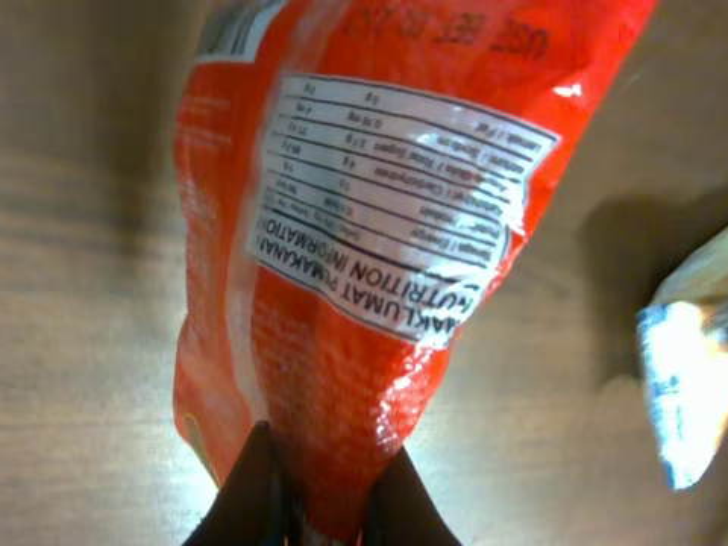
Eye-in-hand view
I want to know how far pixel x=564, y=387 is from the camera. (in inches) It's about 12.5 in away.
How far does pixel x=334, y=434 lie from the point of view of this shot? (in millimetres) That's 65 mm.
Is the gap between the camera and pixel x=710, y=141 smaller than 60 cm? yep
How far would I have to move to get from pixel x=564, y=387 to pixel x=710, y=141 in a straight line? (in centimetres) 16.5 cm or so.
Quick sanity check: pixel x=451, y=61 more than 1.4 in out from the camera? yep
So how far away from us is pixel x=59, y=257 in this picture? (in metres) Depth: 0.160 m.
